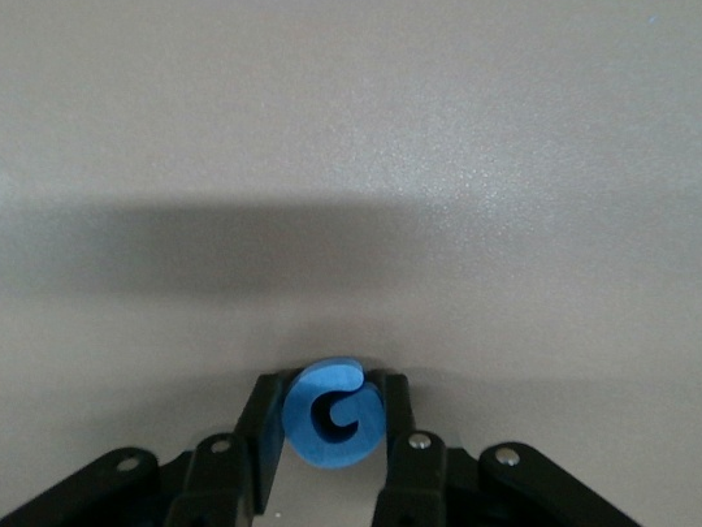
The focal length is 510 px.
1. how wide would u say the curled blue letter seen at 332,410 is
Report lengths in inches. Round it.
Approximately 1 in
2. What's the distance to the curled blue letter seen at 332,410 from the camera position (inches)? Round it.
Approximately 6 in
